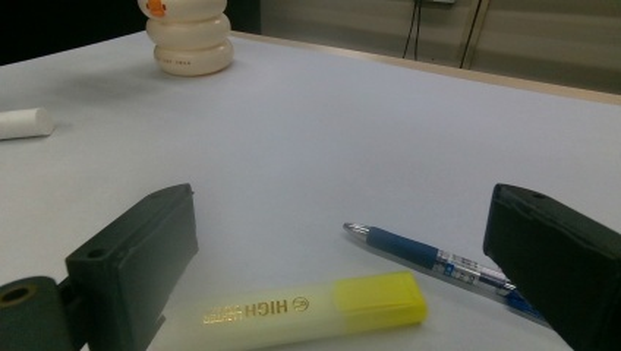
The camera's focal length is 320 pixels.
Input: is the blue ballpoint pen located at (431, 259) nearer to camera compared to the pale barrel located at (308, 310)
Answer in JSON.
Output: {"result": false}
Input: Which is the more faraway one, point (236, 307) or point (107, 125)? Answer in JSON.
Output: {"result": "point (107, 125)"}
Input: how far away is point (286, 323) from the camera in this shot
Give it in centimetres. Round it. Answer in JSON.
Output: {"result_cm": 14}
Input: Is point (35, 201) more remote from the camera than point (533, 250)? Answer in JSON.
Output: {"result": true}
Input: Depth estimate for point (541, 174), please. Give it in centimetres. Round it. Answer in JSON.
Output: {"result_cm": 24}
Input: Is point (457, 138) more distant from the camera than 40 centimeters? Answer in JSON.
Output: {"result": false}
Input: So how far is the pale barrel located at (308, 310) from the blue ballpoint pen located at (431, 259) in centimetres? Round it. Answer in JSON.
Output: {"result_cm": 7}
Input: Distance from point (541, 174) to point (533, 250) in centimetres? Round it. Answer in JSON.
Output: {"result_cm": 21}
